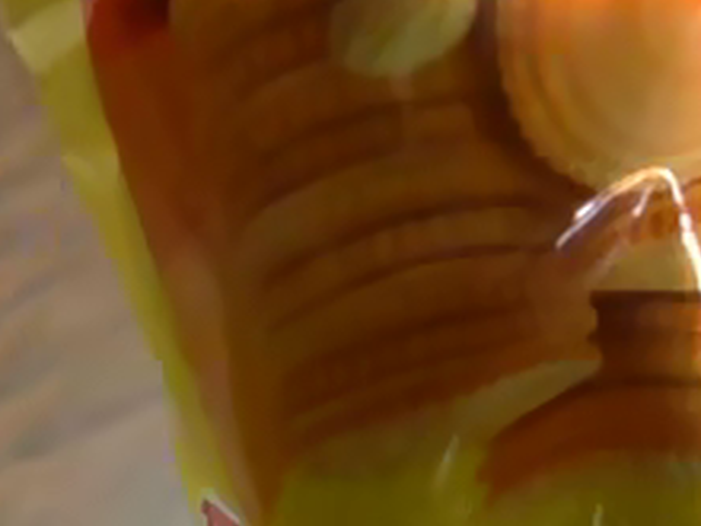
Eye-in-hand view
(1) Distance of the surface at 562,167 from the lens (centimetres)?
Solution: Approx. 6.2 cm
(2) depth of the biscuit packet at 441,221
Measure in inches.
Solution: Approx. 2.4 in
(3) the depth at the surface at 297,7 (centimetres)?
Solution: Approx. 6.2 cm
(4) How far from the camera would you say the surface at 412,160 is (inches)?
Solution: Approx. 2.4 in
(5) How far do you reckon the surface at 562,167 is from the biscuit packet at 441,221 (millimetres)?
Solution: Approx. 8 mm
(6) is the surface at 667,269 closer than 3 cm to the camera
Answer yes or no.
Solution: No
